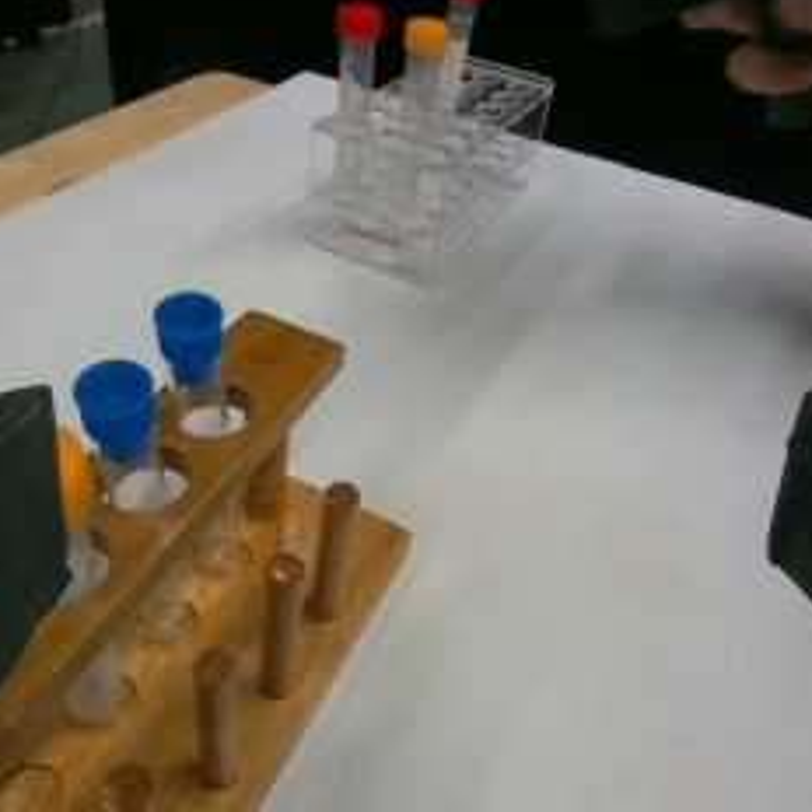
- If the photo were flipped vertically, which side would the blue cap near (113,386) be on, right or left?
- left
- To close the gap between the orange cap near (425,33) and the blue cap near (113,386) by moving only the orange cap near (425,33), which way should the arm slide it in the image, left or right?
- left
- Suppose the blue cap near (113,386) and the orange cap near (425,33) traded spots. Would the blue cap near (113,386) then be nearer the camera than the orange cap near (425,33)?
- no
